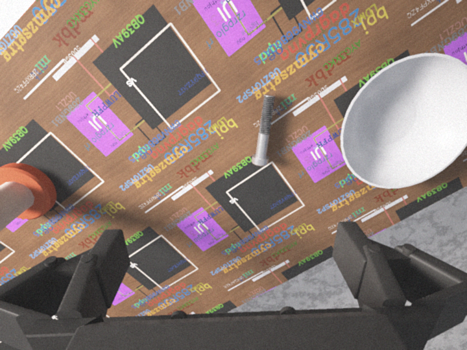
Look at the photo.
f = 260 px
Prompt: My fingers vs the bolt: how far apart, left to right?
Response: right by 5.0 cm

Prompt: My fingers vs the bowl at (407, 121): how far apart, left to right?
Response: right by 25.6 cm

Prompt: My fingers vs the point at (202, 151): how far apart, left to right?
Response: left by 3.9 cm

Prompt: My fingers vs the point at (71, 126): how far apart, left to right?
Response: left by 22.0 cm

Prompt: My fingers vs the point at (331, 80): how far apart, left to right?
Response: right by 14.0 cm

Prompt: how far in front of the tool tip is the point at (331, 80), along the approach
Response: 26.1 cm

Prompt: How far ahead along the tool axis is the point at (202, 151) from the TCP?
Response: 26.2 cm

